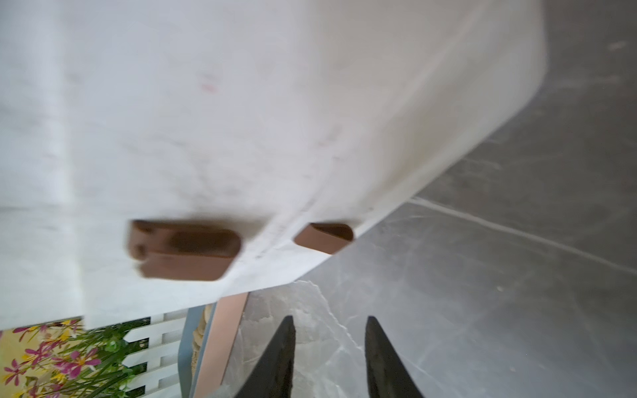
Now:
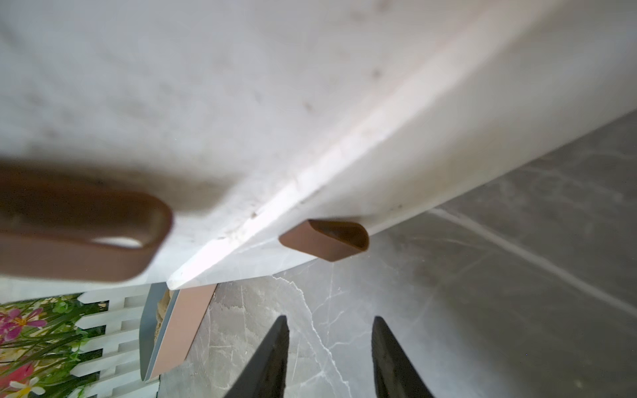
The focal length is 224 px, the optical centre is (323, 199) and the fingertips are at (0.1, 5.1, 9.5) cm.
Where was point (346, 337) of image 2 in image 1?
[355, 310]
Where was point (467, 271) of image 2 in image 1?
[426, 235]
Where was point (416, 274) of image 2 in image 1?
[396, 246]
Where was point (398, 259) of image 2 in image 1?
[383, 239]
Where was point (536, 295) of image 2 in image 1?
[467, 238]
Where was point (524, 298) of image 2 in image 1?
[461, 243]
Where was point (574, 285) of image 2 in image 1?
[486, 226]
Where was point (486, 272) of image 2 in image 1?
[438, 232]
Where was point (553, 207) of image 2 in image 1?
[466, 179]
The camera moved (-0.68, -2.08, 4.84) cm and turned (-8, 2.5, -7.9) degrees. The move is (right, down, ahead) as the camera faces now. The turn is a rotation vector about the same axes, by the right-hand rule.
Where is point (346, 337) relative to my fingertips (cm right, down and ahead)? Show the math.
Match in image 1: (355, 310)
Lens distortion: small
With the camera's turn undone = (355, 310) rotated by (8, -2.5, 7.9) degrees = (331, 276)
Shift in y = 276 − 337 = -61 px
Pixels from centre = 276 − 199 = 77 px
Depth = (focal length × move down − pixels from centre × move ahead) / shift = (224 × (-2.08) − 77 × 4.84) / (-61) = (-465.92 − 372.68) / (-61) = -838.6 / (-61) = 13.7 cm
Right of the camera ≈ 1.4 cm
Down from the camera ≈ 7.8 cm
Offset = (right, down, depth) − fingertips = (1.4, 7.8, 13.7) − (0.1, 5.1, 9.5) = (1.3, 2.7, 4.2) cm
Would closing now pinch that exact spot? no
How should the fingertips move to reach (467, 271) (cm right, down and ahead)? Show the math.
Match in image 1: (426, 235)
Lens distortion: small
With the camera's turn undone = (426, 235) rotated by (8, -2.5, 7.9) degrees = (409, 216)
Shift in x = 409 − 467 = -58 px
Pixels from centre = 409 − 323 = 86 px
Depth = (focal length × move right − pixels from centre × move ahead) / shift = (224 × (-0.68) − 86 × 4.84) / (-58) = (-152.32 − 416.24) / (-58) = -568.56 / (-58) = 9.8 cm
Right of the camera ≈ 6.3 cm
Down from the camera ≈ 2.9 cm
Offset = (right, down, depth) − fingertips = (6.3, 2.9, 9.8) − (0.1, 5.1, 9.5) = (6.2, -2.2, 0.3) cm
Would closing now pinch that exact spot? no
